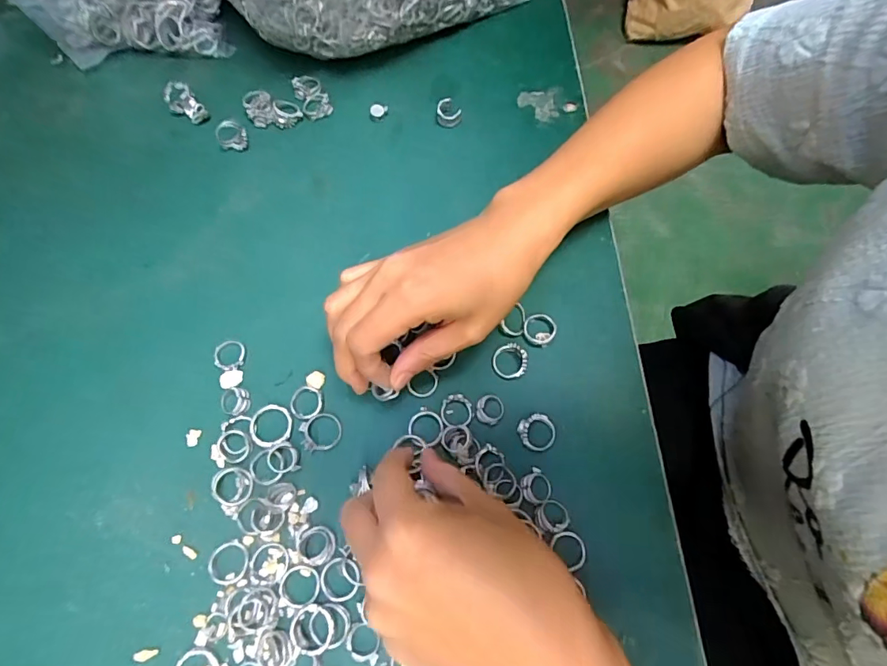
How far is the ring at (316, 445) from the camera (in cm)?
29.3
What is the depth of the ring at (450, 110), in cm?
37.3
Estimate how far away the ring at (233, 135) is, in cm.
36.5
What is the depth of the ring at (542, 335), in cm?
31.2
